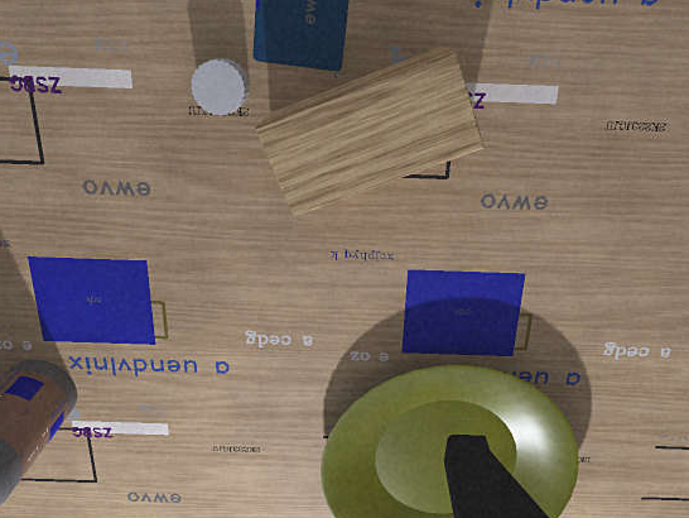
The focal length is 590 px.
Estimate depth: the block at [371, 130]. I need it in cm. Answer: 31.8
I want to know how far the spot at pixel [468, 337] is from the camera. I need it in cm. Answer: 42.9
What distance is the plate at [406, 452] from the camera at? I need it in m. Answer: 0.464
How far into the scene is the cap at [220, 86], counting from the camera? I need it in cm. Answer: 35.0
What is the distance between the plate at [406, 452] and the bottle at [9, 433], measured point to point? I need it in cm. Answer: 27.7
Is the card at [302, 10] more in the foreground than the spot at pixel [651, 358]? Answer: yes
